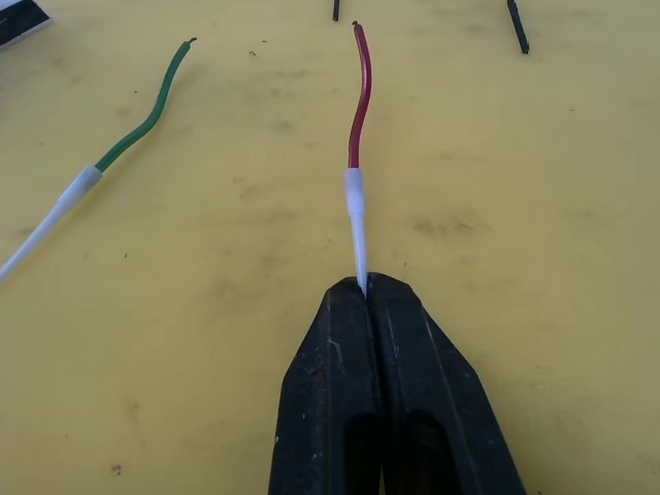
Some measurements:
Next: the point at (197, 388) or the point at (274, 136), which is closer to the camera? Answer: point at (197, 388)
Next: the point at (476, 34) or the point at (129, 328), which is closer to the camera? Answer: point at (129, 328)
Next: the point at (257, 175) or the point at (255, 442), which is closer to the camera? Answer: point at (255, 442)
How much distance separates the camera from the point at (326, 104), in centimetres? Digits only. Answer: 14.5
